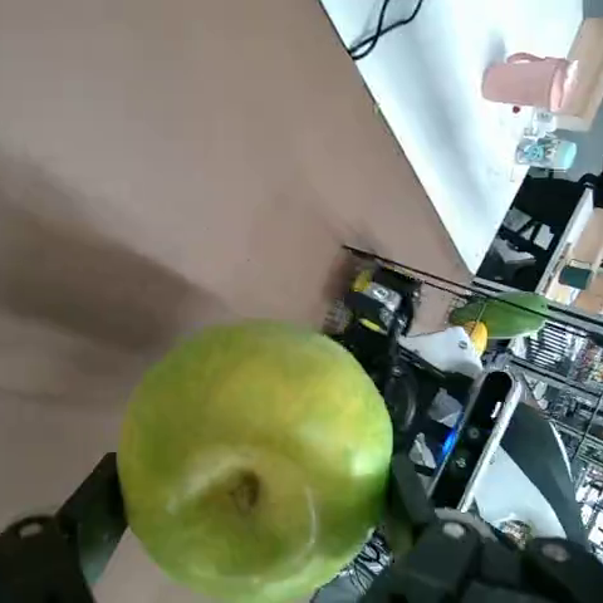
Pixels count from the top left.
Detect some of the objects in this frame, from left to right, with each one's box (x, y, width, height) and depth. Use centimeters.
1. green mango: [450, 291, 99, 48], 72.8 cm
2. yellow lemon: [464, 322, 25, 34], 75.0 cm
3. pink pitcher: [482, 53, 91, 59], 92.4 cm
4. clear glass jar: [515, 134, 62, 36], 119.1 cm

